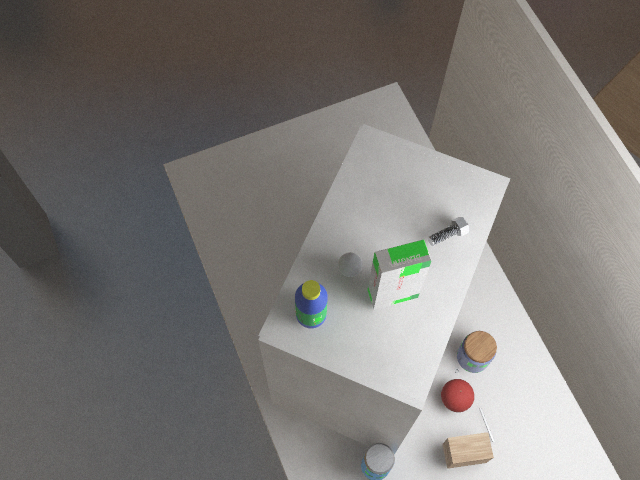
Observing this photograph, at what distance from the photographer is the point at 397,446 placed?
5.395ft

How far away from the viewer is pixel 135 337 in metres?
2.857

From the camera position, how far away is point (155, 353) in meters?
2.833

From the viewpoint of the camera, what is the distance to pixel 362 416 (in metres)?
1.532

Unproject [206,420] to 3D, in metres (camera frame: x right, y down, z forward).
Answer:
(-0.403, 0.640, 2.735)

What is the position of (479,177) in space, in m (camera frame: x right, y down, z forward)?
(0.307, -0.120, 1.485)

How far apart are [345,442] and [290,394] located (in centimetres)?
23.4

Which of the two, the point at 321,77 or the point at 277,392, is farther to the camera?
the point at 321,77

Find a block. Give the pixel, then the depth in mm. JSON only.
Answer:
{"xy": [467, 450], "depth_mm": 1697}

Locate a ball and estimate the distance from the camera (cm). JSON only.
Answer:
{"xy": [350, 264], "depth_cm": 136.2}

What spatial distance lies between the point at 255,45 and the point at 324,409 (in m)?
2.180

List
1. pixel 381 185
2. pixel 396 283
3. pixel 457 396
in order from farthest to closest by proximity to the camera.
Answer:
pixel 457 396 → pixel 381 185 → pixel 396 283

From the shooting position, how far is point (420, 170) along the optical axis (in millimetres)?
1490

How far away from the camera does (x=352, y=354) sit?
133.9cm

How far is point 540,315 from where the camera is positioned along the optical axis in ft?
7.473

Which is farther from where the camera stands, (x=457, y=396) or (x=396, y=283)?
(x=457, y=396)

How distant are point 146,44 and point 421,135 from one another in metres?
1.753

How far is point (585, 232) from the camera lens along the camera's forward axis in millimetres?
1850

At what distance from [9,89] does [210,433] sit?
68.13 inches
